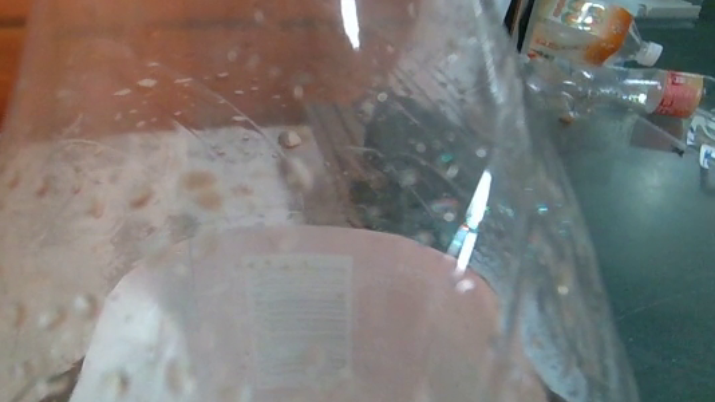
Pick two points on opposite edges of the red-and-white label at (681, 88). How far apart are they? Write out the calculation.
Physical span ≈ 6.1 cm
Opposite edges: (675, 116), (685, 74)
Span in pixels = √((685 − 675)² + (116 − 74)²) = 43 px
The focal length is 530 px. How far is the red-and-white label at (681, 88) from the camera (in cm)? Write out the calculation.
Distance = focal length × physical span / span in pixels = 530 × 6.1 / 43 = 75.2 cm
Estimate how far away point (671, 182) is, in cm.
60.9
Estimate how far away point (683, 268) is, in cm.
48.0
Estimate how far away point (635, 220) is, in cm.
54.2
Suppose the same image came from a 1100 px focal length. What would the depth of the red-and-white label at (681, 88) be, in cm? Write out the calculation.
Distance = focal length × physical span / span in pixels = 1100 × 6.1 / 43 = 156.0 cm
